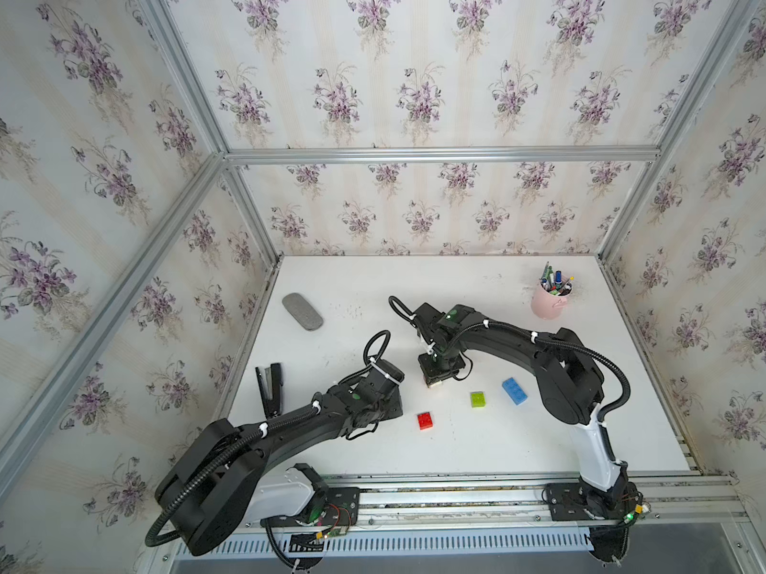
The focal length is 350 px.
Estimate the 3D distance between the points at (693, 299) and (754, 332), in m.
0.172
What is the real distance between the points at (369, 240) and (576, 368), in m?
0.838
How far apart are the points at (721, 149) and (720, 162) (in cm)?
3.1
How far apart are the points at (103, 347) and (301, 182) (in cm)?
64.5
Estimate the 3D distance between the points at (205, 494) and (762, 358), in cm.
99.2
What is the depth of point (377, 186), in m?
1.065
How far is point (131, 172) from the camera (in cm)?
67.8
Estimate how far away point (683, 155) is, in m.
0.918
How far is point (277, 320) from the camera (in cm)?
104.7
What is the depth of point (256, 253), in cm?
116.4
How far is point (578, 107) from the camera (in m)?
0.904
